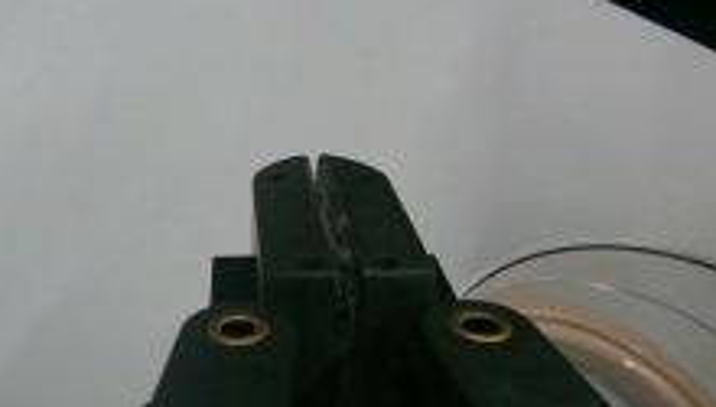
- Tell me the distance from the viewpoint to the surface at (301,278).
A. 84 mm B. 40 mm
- A. 84 mm
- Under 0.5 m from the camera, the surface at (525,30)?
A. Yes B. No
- A. Yes
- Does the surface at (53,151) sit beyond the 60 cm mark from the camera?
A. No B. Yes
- A. No
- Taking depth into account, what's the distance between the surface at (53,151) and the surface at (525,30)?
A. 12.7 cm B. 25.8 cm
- B. 25.8 cm
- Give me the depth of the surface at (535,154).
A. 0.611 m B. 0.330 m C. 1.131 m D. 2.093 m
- B. 0.330 m
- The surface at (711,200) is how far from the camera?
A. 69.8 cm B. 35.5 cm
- B. 35.5 cm
